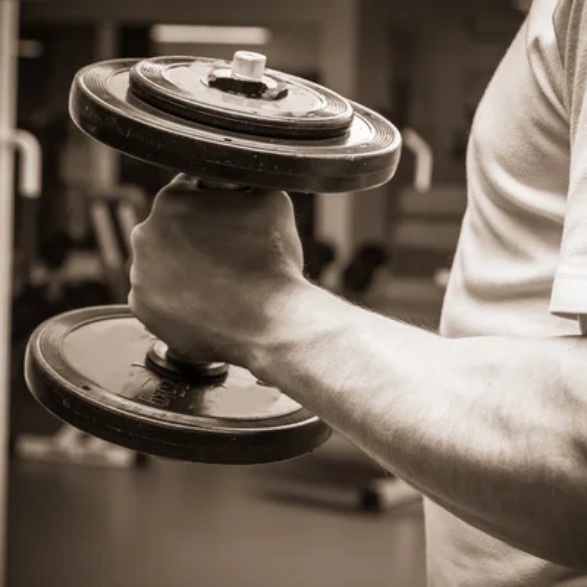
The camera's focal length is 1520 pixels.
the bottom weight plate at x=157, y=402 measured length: 8 inches
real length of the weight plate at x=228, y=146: 7 inches
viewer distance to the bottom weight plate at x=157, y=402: 37 inches
